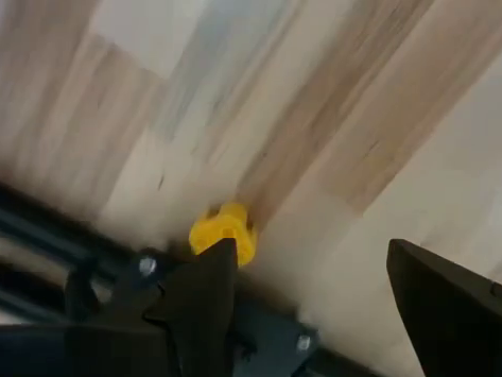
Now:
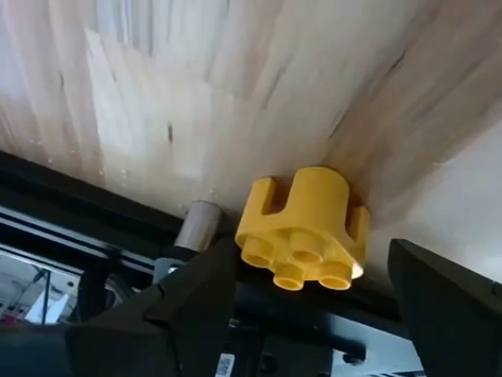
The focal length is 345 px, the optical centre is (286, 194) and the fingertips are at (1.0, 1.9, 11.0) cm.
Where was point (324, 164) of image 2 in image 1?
[235, 201]
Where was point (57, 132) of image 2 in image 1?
[87, 184]
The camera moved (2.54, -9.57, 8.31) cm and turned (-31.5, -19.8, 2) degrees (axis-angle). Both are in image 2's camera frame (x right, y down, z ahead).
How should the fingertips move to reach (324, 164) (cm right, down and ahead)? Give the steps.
Same point in image 1: (235, 201)
Lens distortion: small
Without the rotation = (235, 201) rotated by (31.5, 19.8, -2) degrees = (357, -11)
Parallax in y = -11 - 164 = -175 px
Pixels from centre = -11 - 194 = -205 px
Depth = (focal length * move down - pixels from centre * move ahead) / parallax = (345 * (-9.57) - (-205) * 8.31) / (-175) = (-3301.65 - (-1703.55)) / (-175) = -1598.1 / (-175) = 9.1 cm
Right of the camera = (x - centre x) * depth / focal length = (324 - 286) * 9.1 / 345 = 1.0 cm
Down from the camera = (y - centre y) * depth / focal length = (164 - 194) * 9.1 / 345 = -0.8 cm
Offset = (right, down, depth) - fingertips = (1.0, -0.8, 9.1) - (1.0, 1.9, 11.0) = (0.0, -2.7, -1.9) cm
Between the fingers? no
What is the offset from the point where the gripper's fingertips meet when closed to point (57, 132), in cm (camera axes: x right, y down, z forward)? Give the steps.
Same point in image 1: (87, 184)
Lens distortion: small
Without the rotation = (87, 184) rotated by (31.5, 19.8, -2) degrees = (203, -10)
Parallax in x = 203 - 57 = 146 px
Pixels from centre = 203 - 286 = -83 px
Depth = (focal length * move right - pixels from centre * move ahead) / parallax = (345 * 2.54 - (-83) * 8.31) / 146 = (876.3 - (-689.73)) / 146 = 1566.03 / 146 = 10.7 cm
Right of the camera = (x - centre x) * depth / focal length = (57 - 286) * 10.7 / 345 = -7.1 cm
Down from the camera = (y - centre y) * depth / focal length = (132 - 194) * 10.7 / 345 = -1.9 cm
Offset = (right, down, depth) - fingertips = (-7.1, -1.9, 10.7) - (1.0, 1.9, 11.0) = (-8.1, -3.8, -0.3) cm
Between the fingers? no
